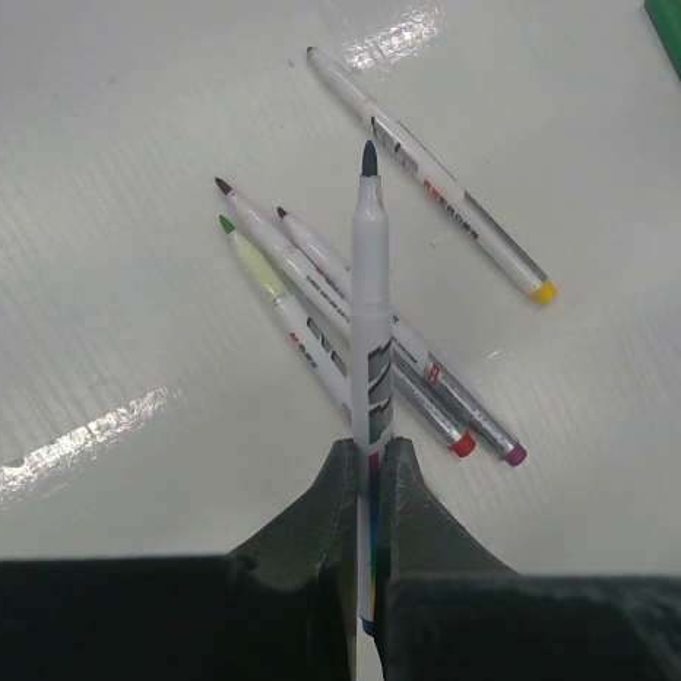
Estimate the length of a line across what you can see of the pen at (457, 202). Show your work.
Physical span ≈ 13.0 cm
Opposite edges: (308, 48), (552, 300)
Span in pixels = √((552 − 308)² + (300 − 48)²) = 351 px
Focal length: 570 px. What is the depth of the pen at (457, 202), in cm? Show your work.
Distance from the camera = focal length × physical span / span in pixels = 570 × 13.0 / 351 = 21.1 cm
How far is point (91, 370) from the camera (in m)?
0.188
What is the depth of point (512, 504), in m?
0.229
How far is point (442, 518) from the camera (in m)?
0.093
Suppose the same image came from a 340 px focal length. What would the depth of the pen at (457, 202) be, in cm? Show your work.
Distance from the camera = focal length × physical span / span in pixels = 340 × 13.0 / 351 = 12.6 cm
